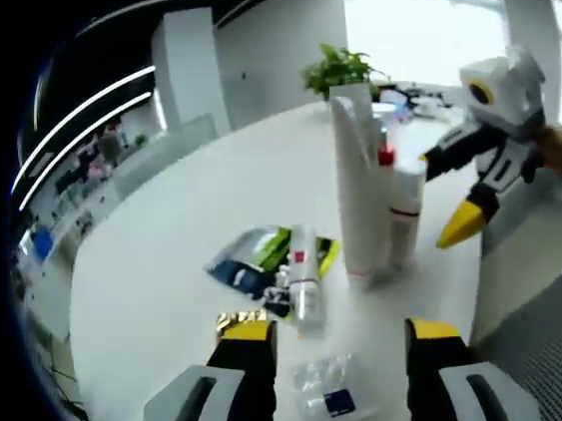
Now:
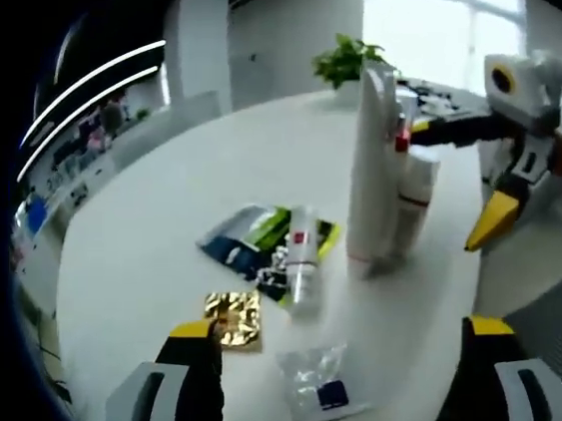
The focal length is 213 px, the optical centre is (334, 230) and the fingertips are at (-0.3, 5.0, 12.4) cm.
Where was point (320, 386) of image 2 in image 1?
[328, 395]
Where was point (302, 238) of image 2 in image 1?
[303, 257]
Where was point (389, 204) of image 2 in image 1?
[380, 218]
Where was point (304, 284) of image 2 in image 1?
[307, 300]
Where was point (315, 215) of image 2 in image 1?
[314, 234]
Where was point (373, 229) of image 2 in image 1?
[367, 244]
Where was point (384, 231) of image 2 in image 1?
[379, 245]
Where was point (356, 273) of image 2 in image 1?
[357, 287]
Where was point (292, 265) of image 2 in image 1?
[295, 283]
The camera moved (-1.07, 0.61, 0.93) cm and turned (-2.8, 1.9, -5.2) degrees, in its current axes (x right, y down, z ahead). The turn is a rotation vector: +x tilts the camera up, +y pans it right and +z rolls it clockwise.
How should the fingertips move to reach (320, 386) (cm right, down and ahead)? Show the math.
In image 1: (328, 395)
Lens distortion: too large to triangulate
Depth: about 13.3 cm
Right of the camera: about -1.0 cm
Down from the camera: about 12.2 cm
From the fingertips = (right, down, depth) - fingertips = (-1.0, 12.2, 13.3) - (-0.3, 5.0, 12.4) = (-0.7, 7.2, 0.9) cm
Between the fingers? no
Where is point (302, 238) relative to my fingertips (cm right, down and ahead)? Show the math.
In image 1: (303, 257)
Lens distortion: small
With the camera's turn undone = (303, 257) rotated by (2.8, -1.9, 5.2) degrees = (294, 243)
Disparity in x = 294 - 302 = -8 px, too small to triangulate
Depth: about 20.7 cm
Right of the camera = (x - centre x) * depth / focal length = (302 - 334) * 20.7 / 213 = -3.1 cm
Down from the camera = (y - centre y) * depth / focal length = (238 - 230) * 20.7 / 213 = 0.8 cm
From the fingertips = (right, down, depth) - fingertips = (-3.1, 0.8, 20.7) - (-0.3, 5.0, 12.4) = (-2.8, -4.2, 8.3) cm
Between the fingers? no
